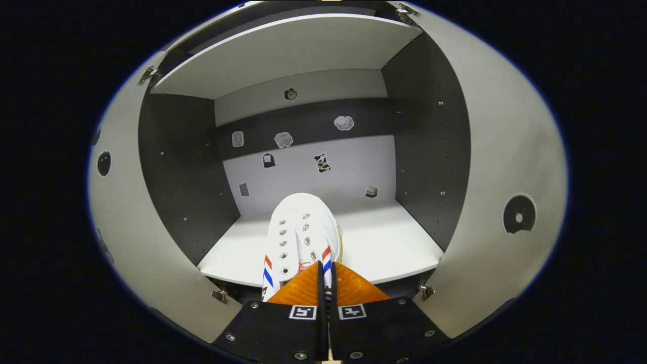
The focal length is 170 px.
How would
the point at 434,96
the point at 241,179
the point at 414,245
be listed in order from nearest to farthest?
the point at 434,96 < the point at 414,245 < the point at 241,179

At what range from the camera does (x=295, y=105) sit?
1.207ft

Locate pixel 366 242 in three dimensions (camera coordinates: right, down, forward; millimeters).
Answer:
(85, 132, 303)

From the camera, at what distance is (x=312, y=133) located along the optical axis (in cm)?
39.7

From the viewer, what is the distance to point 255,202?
0.475m

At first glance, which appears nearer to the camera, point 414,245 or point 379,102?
point 414,245

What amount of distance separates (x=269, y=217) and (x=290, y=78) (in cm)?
46.4

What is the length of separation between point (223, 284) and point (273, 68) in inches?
25.10

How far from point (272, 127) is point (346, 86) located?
23.4cm

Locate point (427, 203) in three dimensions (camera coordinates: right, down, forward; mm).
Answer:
(210, 41, 280)

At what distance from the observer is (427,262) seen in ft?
0.684

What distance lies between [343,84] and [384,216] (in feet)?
1.334

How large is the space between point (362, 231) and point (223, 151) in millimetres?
460

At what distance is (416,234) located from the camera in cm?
29.0

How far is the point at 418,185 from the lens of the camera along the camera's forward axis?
310mm

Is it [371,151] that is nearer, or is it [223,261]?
[223,261]

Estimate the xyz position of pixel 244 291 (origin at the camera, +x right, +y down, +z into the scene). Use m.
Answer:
(-0.253, 0.378, 0.355)

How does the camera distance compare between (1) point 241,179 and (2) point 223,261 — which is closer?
(2) point 223,261

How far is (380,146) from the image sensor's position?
409mm

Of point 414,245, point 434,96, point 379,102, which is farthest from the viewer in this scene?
point 379,102

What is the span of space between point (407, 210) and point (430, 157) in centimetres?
19.5

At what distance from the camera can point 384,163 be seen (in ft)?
1.399

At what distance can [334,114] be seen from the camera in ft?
1.238
